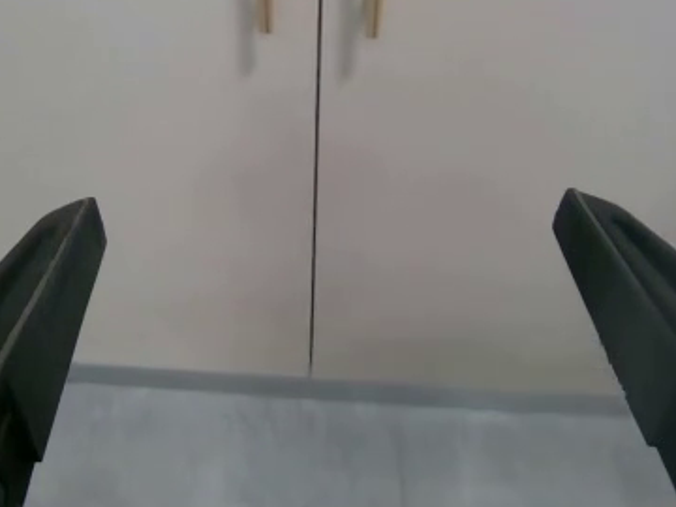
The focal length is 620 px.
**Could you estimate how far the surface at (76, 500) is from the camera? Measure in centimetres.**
It's roughly 75.6 centimetres from the lens.

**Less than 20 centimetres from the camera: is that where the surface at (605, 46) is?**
Nope.

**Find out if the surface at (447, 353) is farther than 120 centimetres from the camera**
Nope.

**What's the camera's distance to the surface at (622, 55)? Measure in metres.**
Estimated at 0.490 metres.

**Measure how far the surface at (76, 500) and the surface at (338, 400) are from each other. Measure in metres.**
Just about 0.370 metres.

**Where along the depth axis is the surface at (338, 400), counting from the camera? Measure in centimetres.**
Estimated at 88.0 centimetres.

